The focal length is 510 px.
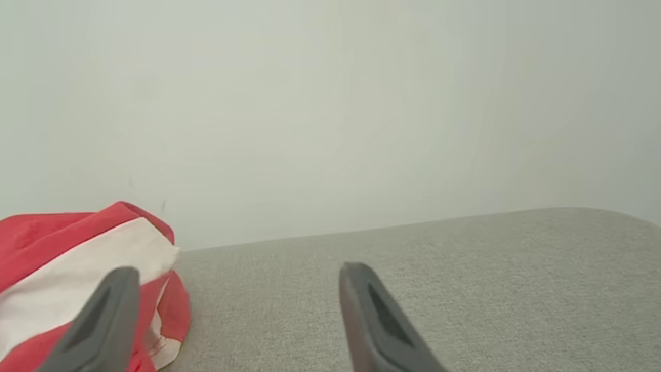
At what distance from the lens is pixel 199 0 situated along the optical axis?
0.589m

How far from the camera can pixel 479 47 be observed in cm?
64.4

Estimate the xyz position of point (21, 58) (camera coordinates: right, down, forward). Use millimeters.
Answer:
(-363, -152, 575)

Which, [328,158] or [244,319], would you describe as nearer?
[244,319]

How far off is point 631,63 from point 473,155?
0.204 m

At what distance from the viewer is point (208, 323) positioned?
1.108 feet

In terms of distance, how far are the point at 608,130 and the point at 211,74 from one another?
0.494m

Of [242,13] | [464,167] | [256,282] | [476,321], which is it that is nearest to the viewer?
[476,321]

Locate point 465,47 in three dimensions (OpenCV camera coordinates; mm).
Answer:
(154, -157, 642)

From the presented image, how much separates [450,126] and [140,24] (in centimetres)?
38.9

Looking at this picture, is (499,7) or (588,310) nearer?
(588,310)

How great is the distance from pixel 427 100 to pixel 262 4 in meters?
0.225

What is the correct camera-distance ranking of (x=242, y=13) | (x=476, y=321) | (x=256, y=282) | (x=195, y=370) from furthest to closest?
(x=242, y=13), (x=256, y=282), (x=476, y=321), (x=195, y=370)

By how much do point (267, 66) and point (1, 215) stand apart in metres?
0.399

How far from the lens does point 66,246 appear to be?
9.54 inches

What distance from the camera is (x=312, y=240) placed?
484mm

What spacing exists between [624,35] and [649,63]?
0.048 m

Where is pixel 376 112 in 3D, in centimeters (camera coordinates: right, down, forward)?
(5.5, -8.8, 64.9)

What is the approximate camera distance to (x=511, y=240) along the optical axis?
461mm

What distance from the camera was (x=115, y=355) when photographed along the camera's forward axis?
0.082 meters

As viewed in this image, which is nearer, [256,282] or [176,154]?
[256,282]

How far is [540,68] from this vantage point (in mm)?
658

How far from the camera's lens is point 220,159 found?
2.094 ft
